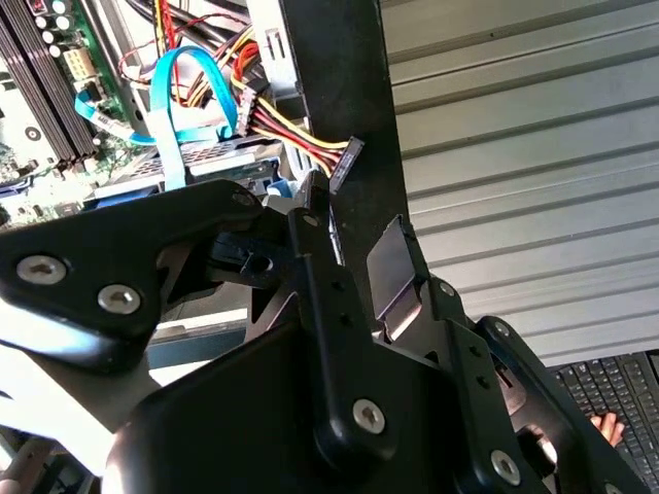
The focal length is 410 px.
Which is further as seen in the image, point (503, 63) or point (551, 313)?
point (551, 313)

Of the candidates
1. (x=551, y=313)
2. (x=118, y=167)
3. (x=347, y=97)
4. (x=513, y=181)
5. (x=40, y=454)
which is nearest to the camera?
(x=347, y=97)

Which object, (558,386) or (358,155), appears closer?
(558,386)

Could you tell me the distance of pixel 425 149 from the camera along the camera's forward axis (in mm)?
354

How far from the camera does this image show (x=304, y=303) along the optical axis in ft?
0.287

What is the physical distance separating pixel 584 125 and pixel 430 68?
0.144 metres

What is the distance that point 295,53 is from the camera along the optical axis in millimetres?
155

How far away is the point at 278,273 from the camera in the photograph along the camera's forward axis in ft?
0.370

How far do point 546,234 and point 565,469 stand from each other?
0.354m

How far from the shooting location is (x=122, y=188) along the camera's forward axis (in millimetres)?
209

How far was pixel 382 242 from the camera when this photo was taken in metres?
0.154

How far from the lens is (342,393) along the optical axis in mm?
67

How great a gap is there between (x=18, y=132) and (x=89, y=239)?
13.19 inches

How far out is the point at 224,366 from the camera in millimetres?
69

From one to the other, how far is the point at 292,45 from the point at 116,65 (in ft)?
0.723

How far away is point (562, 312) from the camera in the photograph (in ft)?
1.460

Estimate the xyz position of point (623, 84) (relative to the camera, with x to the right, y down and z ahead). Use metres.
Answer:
(0.240, -0.130, 0.327)

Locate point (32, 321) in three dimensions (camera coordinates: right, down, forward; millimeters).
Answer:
(-44, 11, 60)

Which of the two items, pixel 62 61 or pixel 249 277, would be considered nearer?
pixel 249 277

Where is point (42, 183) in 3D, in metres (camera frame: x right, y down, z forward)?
(-0.244, -0.052, 0.344)

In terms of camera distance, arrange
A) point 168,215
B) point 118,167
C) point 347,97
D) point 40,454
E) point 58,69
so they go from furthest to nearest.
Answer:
point 40,454 → point 118,167 → point 58,69 → point 347,97 → point 168,215

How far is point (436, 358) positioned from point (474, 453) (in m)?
0.031

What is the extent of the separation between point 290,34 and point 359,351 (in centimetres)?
12.6
